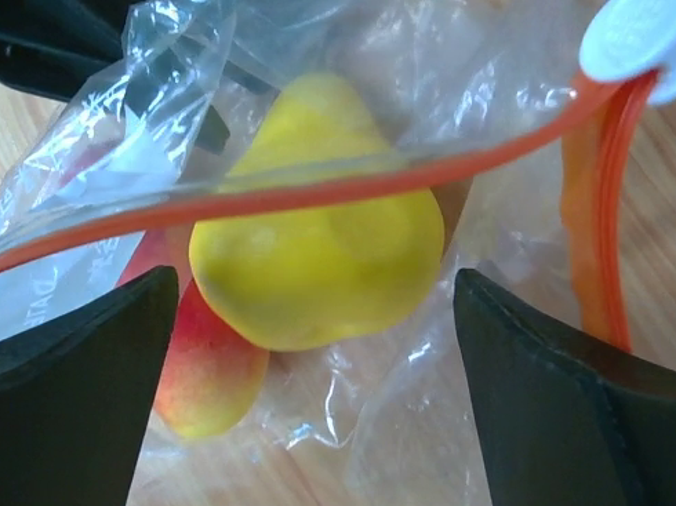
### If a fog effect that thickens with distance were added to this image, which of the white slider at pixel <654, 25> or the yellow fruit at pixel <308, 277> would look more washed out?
The yellow fruit

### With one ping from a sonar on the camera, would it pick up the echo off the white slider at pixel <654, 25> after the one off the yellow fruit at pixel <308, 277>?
No

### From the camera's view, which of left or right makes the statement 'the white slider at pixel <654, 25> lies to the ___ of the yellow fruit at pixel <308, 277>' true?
Right

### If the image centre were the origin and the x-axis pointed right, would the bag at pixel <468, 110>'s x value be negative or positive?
Positive

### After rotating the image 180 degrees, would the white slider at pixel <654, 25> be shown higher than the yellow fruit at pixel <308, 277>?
No

